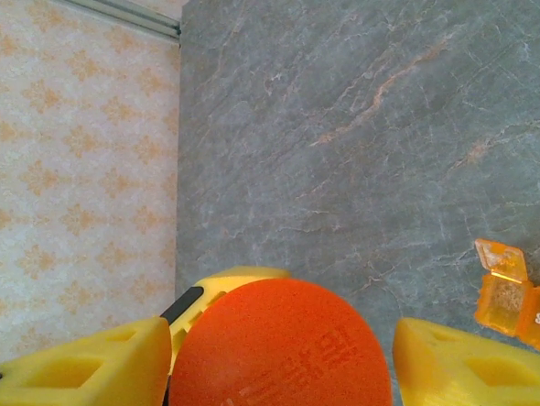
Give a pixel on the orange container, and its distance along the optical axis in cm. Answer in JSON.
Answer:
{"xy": [520, 300], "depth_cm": 23.8}

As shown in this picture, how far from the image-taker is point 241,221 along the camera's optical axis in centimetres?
53.1

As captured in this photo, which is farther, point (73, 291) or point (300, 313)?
point (73, 291)

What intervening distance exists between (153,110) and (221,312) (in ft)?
2.44

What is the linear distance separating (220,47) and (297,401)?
599 mm

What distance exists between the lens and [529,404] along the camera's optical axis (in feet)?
0.19

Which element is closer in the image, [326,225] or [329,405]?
[329,405]

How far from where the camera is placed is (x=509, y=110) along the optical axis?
0.26m

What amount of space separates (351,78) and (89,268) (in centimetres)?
57.7

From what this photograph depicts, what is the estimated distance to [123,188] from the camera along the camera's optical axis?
71.5cm

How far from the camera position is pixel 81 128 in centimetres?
66.8

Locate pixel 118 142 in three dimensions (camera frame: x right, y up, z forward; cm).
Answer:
(-29.8, 11.9, 71.1)

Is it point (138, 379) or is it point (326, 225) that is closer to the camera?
point (138, 379)

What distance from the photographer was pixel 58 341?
642 mm

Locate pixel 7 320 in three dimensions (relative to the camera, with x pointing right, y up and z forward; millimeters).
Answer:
(-429, -192, 596)

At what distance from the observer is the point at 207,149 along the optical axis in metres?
0.61

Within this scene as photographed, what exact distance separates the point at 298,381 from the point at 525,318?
0.759 ft

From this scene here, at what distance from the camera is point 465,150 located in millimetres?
287
